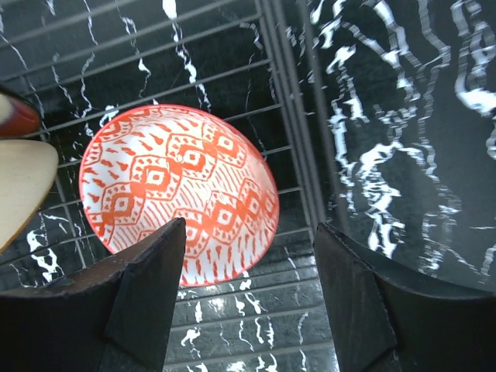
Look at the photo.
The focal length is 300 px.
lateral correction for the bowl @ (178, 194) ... Left by 49mm
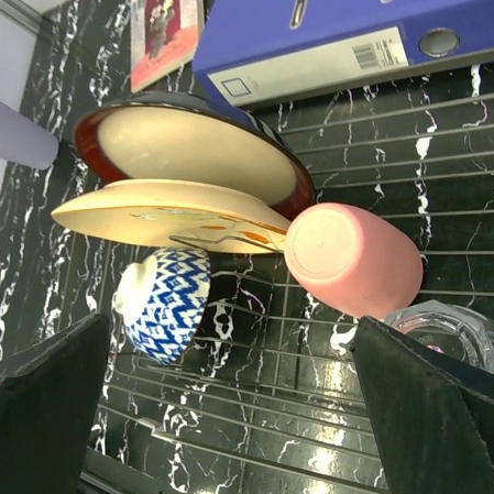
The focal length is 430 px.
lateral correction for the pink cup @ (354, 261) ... Right by 73mm
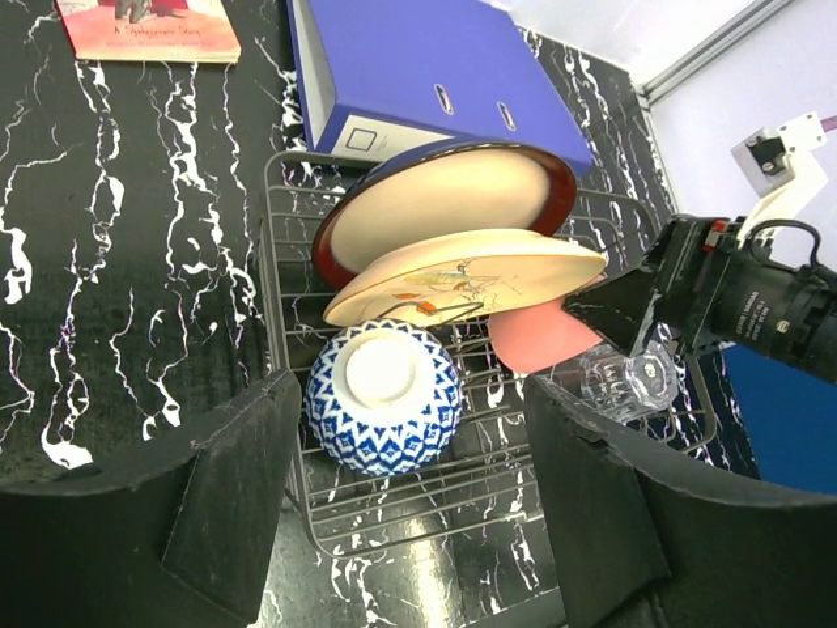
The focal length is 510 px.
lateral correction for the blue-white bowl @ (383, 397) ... Left by 22mm
